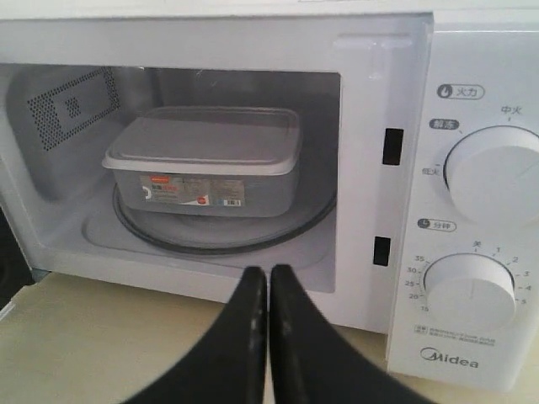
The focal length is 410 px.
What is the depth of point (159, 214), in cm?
42.3
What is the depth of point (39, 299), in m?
0.41
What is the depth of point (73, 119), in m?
0.47
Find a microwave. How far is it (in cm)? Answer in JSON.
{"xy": [407, 233], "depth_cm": 23.6}
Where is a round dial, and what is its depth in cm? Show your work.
Location: (468, 286)
Edge pixels: (465, 253), (473, 331)
Size in the image = √((473 − 465)² + (331 − 253)²) = 78 px
True size ≈ 4.7 cm
Depth = focal length × true size / size in the image = 410 × 4.7 / 78 = 24.7 cm
